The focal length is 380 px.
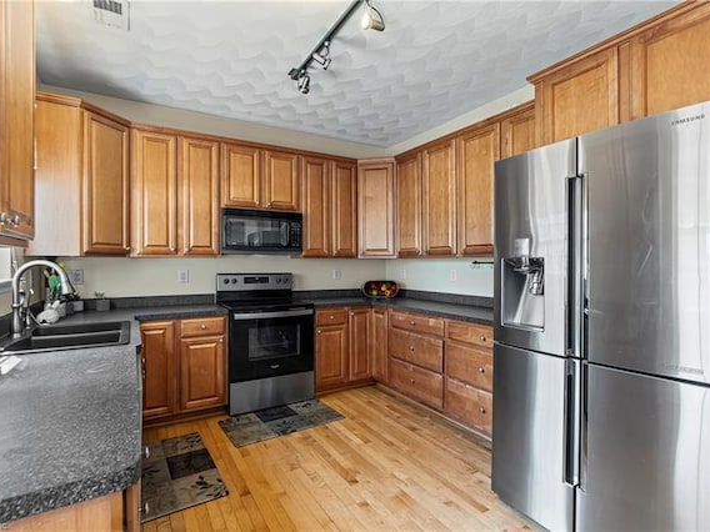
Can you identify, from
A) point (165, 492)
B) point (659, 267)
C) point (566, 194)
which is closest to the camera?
point (659, 267)

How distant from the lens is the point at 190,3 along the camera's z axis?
209 centimetres

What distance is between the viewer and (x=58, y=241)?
268 centimetres

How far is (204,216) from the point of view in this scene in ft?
11.2

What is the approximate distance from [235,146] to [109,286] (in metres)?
1.64

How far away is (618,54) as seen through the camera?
186cm

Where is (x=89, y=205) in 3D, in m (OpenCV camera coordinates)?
(-1.89, -0.43, 2.78)

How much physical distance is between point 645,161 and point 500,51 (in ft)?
4.71

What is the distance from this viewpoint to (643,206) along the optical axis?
1498 millimetres

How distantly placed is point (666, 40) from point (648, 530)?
6.87 feet

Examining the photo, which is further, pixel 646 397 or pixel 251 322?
pixel 251 322

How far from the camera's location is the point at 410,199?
385cm

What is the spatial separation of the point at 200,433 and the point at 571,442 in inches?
101

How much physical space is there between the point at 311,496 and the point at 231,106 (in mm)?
3192

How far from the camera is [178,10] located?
7.06 feet

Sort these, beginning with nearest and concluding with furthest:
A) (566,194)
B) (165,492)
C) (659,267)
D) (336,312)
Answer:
(659,267), (566,194), (165,492), (336,312)

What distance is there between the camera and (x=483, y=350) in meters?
2.70

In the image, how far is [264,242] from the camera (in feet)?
11.9

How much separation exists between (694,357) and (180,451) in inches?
116

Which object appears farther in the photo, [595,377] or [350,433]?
[350,433]

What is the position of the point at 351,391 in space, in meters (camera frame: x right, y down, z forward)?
(-0.03, 1.27, 3.86)

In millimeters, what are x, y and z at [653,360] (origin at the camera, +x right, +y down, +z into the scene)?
(1163, 368, 1457)

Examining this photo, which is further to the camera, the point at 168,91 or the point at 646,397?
the point at 168,91
